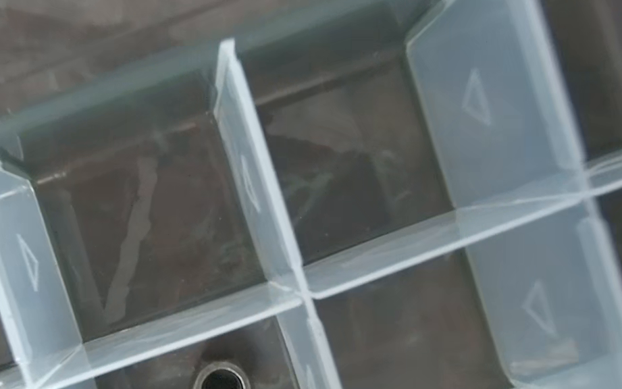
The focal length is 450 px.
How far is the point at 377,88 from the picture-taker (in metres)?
0.19

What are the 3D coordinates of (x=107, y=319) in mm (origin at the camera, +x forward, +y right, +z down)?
(151, -74, 42)

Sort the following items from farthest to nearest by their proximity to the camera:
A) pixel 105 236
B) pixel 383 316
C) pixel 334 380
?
pixel 383 316, pixel 105 236, pixel 334 380

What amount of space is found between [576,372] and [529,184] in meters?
0.05

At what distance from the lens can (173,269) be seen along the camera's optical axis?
0.525 feet

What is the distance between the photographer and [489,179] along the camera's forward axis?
0.550 feet

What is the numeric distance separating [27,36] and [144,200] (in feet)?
0.23

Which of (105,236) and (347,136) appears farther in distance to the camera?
(347,136)

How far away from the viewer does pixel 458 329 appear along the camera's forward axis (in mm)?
186

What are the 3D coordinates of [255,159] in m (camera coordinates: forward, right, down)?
(0.122, -0.015, -0.008)

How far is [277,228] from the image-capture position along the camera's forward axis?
0.388ft

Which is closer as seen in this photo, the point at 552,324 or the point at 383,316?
the point at 552,324

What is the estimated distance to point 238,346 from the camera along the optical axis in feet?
0.54

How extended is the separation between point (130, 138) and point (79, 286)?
0.05m

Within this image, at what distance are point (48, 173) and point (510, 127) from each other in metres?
0.15

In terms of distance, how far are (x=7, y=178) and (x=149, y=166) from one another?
1.99 inches

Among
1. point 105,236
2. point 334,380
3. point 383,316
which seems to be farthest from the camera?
point 383,316

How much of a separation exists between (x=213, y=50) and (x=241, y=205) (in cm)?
6.0

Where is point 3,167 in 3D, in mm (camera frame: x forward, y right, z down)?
(122, -92, -9)

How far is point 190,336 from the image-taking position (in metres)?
0.11

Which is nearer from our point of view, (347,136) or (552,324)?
(552,324)

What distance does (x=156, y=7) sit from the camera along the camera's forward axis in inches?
6.64

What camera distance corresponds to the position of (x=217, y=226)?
16.6 cm
